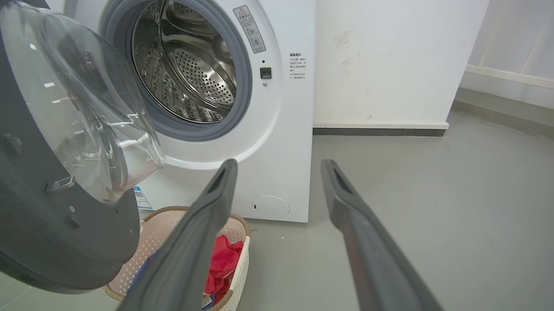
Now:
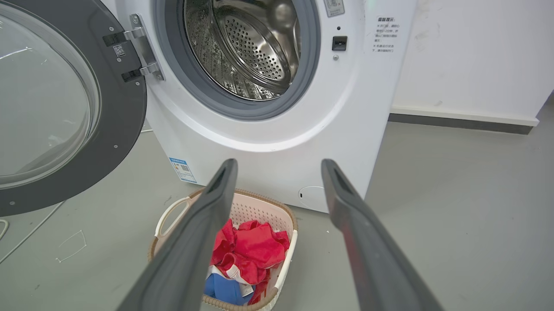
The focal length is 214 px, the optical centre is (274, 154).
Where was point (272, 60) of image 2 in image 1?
[221, 87]
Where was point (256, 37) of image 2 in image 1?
[204, 67]
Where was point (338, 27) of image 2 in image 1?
[263, 61]
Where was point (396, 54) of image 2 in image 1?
[308, 80]
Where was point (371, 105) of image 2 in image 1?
[297, 120]
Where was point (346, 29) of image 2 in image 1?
[269, 62]
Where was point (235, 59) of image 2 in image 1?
[186, 87]
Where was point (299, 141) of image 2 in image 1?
[245, 156]
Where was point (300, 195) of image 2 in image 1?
[254, 206]
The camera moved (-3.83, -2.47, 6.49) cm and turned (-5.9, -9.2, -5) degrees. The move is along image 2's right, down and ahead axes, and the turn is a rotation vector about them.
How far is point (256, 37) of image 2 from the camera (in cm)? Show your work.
Same point in image 1: (204, 67)
Lens distortion: small
Without the rotation = (204, 67) rotated by (5.9, 9.2, 5) degrees = (247, 39)
Parallax in x = 247 − 256 = -9 px, too small to triangulate
Estimated depth ≈ 74.2 cm
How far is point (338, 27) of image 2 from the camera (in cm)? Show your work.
Same point in image 1: (263, 61)
Lens distortion: small
Without the rotation = (263, 61) rotated by (5.9, 9.2, 5) degrees = (307, 33)
Parallax in x = 307 − 338 = -31 px
Pixels from centre = 307 − 274 = 33 px
Depth = (focal length × move right − pixels from centre × move ahead) / parallax = (214 × (-3.83) − 33 × 6.49) / (-31) = (-819.62 − 214.17) / (-31) = -1033.79 / (-31) = 33.3 cm
